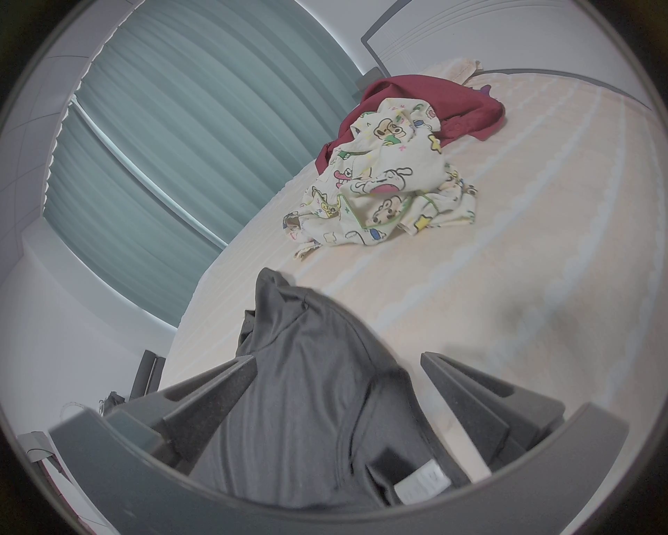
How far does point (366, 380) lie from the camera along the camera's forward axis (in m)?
0.13

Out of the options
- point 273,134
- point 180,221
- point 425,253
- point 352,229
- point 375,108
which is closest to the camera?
point 425,253

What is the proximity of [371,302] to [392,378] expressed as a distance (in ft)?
0.25

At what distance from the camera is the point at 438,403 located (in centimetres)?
9.2

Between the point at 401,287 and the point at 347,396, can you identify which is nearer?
the point at 347,396

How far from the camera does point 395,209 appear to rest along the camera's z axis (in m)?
0.19

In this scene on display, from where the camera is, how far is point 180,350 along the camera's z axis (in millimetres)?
595

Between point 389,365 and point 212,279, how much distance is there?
101.2cm

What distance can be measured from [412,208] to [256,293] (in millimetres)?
263

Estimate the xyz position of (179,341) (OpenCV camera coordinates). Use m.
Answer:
(-0.777, 0.371, 0.697)

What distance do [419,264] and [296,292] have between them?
0.15 metres

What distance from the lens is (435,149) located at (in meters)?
0.15

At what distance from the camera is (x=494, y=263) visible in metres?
0.12

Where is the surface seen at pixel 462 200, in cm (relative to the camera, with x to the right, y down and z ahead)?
(13.3, -6.9, 15.5)

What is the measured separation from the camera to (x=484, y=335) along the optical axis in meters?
0.10

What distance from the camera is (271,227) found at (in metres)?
0.61

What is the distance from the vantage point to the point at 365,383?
0.414ft

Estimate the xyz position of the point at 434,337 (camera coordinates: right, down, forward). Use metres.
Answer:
(0.076, 0.052, 0.121)

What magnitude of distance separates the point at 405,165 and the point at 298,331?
215mm

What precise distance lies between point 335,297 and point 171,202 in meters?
1.75

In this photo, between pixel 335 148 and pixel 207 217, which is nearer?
pixel 335 148

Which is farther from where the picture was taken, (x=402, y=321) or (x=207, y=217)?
(x=207, y=217)

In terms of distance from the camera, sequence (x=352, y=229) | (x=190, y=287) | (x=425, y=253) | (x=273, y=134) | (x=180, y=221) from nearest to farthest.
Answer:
(x=425, y=253) → (x=352, y=229) → (x=273, y=134) → (x=180, y=221) → (x=190, y=287)
